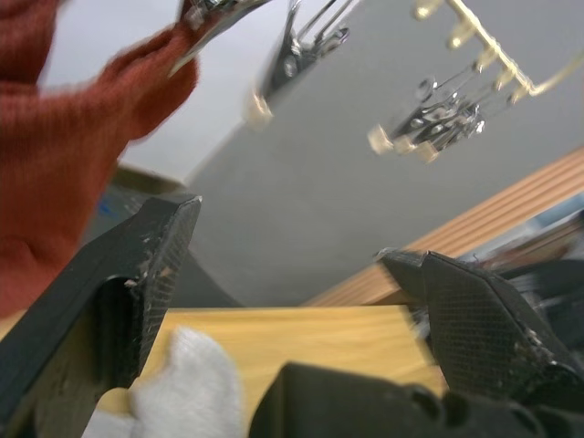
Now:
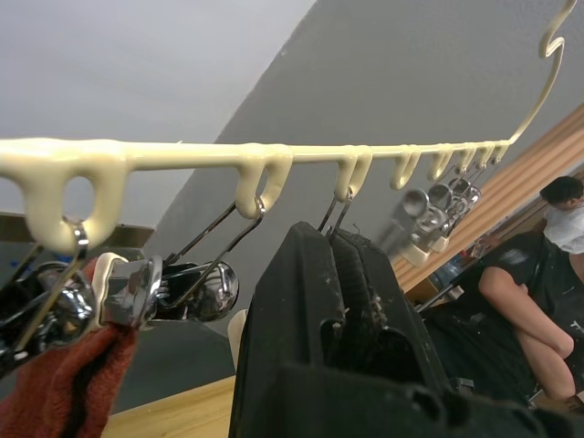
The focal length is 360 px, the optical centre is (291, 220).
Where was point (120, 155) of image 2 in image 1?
out of view
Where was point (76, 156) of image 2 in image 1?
out of view
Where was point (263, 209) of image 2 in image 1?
moved
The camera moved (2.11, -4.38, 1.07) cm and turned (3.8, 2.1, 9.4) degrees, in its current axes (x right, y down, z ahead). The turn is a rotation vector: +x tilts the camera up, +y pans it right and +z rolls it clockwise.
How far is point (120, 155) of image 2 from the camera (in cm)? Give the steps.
Same point in image 1: out of view, so can't triangulate
Depth ≈ 6.8 cm
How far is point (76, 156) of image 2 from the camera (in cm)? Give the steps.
Same point in image 1: out of view, so can't triangulate
Depth ≈ 6.4 cm
